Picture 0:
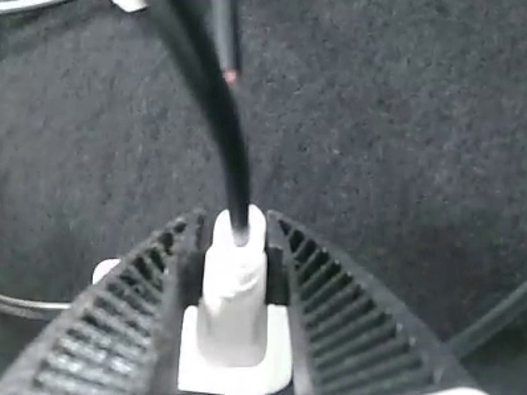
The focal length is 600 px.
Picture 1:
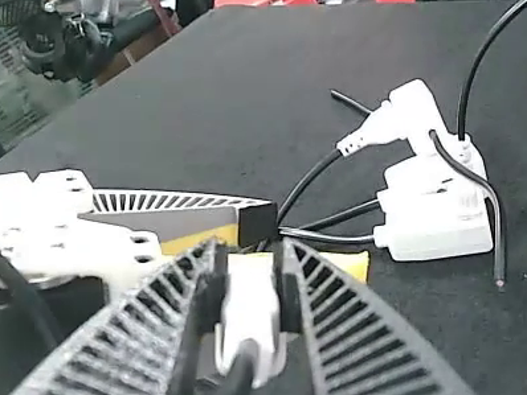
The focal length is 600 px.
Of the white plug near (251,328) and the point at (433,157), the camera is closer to the white plug near (251,328).
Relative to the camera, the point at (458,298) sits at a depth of 29 cm.
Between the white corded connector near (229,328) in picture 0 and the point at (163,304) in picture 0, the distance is 2 cm.
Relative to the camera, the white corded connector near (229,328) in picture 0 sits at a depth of 12 cm.
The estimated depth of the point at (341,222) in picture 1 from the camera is 36 cm.
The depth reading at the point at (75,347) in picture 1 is 9 cm.
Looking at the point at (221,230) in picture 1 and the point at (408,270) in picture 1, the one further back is the point at (408,270) in picture 1.
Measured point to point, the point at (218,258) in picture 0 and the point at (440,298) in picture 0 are 5 cm apart.
